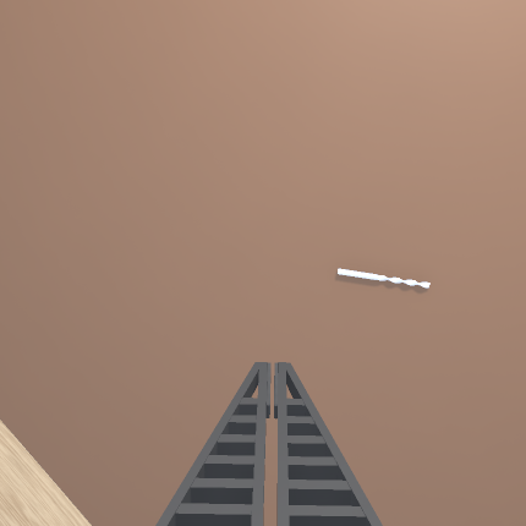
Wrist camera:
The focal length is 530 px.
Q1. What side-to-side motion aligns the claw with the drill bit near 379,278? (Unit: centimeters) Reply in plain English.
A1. To line the gripper up with the drill bit near 379,278, it needs to move 7.4 cm to the right.

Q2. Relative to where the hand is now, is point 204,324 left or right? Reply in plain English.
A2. The lateral correction needed for point 204,324 is to the left.

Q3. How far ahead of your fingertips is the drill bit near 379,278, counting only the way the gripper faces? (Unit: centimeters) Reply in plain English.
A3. To be level with the drill bit near 379,278, the gripper must still advance 21.5 cm.

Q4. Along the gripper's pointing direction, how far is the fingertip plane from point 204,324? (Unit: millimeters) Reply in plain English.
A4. The gripper's remaining advance to be level with point 204,324 is 217 mm.

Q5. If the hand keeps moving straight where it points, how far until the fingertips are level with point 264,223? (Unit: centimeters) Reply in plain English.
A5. Measured along the approach axis, the fingertips are short of point 264,223 by 24.3 cm.

